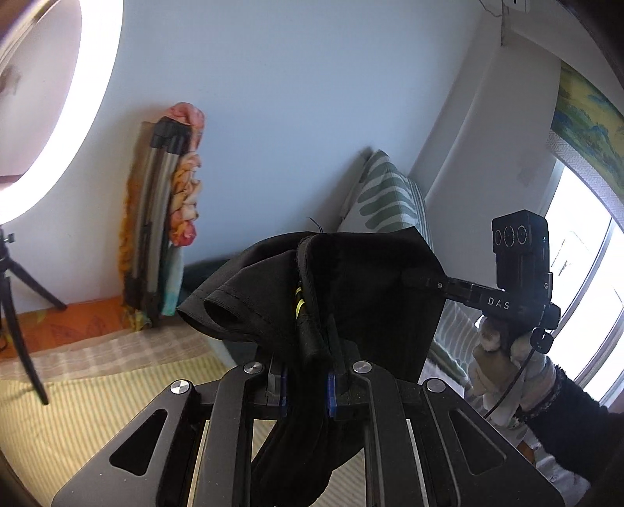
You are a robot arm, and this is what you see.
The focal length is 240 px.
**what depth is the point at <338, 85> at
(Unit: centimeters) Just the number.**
40.2

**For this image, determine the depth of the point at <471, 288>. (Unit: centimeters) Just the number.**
16.0

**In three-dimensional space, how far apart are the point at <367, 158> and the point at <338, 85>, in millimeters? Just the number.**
292

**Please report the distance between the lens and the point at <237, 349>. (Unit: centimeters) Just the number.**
30.4

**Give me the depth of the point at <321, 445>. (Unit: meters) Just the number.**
0.095

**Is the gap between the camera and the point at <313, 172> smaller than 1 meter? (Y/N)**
Y

